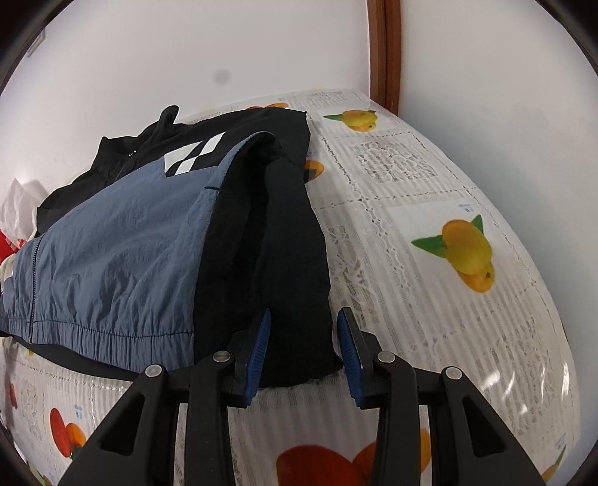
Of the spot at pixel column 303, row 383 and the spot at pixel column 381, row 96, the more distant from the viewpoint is the spot at pixel column 381, row 96.
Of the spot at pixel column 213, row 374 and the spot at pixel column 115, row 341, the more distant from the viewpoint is the spot at pixel column 115, row 341.
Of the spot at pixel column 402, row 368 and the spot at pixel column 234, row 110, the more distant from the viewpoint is the spot at pixel column 234, row 110.
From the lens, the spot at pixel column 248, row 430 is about 9.7 cm away.
